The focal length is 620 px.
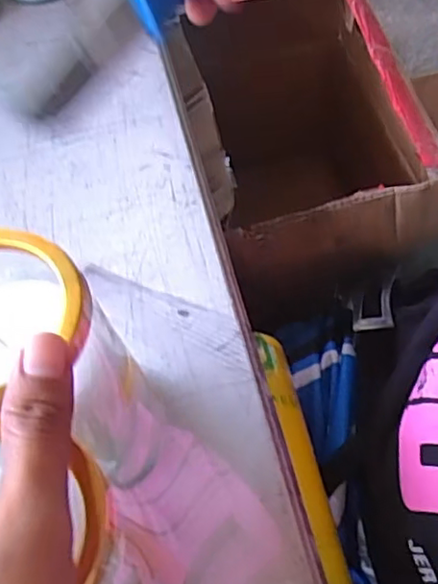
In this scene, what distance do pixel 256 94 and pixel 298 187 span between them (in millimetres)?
203

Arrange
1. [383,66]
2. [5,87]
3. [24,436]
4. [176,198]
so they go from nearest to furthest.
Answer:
1. [24,436]
2. [176,198]
3. [5,87]
4. [383,66]

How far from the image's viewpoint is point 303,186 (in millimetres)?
1030

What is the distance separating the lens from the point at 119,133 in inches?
17.07

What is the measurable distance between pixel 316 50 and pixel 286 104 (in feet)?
0.329

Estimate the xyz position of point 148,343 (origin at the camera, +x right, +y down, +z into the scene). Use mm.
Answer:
(-39, 30, 357)

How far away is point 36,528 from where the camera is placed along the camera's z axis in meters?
0.152

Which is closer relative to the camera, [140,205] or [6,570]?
[6,570]

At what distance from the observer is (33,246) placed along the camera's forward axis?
0.226 meters

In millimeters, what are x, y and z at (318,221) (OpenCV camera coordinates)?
(81, -56, 493)

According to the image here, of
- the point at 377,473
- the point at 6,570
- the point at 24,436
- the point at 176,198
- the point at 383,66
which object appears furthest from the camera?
the point at 383,66

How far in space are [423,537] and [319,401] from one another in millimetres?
150

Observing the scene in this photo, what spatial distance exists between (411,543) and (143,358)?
0.178 meters

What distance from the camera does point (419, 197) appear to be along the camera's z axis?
50.1 centimetres

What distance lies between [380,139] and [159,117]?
0.628m

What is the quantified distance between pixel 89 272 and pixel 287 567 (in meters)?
0.215

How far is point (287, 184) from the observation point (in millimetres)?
1021

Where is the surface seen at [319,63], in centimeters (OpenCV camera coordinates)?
(13.7, -30.6, 83.6)

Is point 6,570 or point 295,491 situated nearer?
point 6,570

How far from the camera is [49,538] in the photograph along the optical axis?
0.153 m

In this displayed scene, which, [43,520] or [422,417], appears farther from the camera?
[422,417]

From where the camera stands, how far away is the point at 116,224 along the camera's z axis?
1.323 feet

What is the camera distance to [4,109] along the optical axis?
18.09 inches
